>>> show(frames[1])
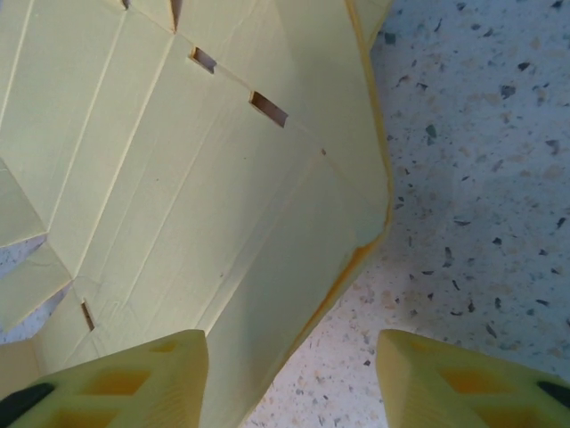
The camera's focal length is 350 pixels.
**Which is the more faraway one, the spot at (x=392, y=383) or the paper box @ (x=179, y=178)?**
The paper box @ (x=179, y=178)

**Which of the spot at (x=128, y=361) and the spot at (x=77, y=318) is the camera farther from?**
The spot at (x=77, y=318)

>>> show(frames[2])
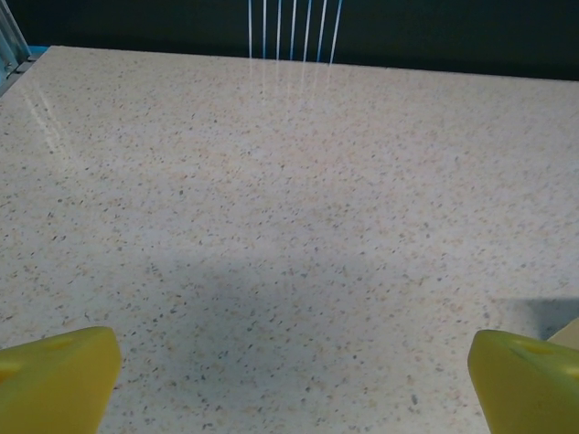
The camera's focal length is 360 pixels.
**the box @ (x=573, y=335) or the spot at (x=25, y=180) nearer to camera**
The box @ (x=573, y=335)

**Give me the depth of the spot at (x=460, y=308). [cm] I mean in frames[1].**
Approx. 9.5cm

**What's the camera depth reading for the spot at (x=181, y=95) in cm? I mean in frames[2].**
Approx. 40.4cm

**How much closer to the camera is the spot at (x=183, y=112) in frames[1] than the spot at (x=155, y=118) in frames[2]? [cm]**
22.7cm

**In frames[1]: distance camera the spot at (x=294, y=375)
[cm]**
Approx. 12.4cm

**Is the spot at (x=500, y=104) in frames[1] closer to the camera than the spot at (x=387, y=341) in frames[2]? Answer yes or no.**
Yes

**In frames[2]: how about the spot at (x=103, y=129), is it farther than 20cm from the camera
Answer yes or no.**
Yes

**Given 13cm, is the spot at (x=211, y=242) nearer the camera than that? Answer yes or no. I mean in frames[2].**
No

